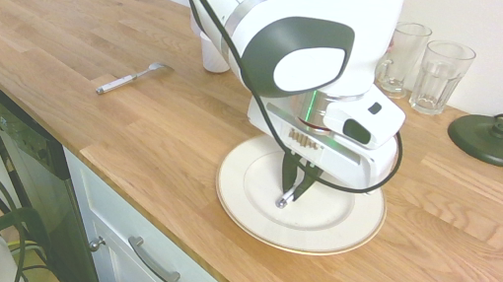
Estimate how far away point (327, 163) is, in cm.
49.0
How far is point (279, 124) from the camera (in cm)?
52.2
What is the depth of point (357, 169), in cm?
46.1
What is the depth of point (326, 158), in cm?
48.8
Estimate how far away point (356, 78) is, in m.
0.40
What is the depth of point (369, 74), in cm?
40.7
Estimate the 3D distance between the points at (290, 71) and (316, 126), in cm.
13.7
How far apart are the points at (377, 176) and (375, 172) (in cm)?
0.6
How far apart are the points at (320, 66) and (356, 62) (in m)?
0.06
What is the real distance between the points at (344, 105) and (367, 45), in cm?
7.0
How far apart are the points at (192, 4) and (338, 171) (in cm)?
26.7
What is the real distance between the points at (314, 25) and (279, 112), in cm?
19.5
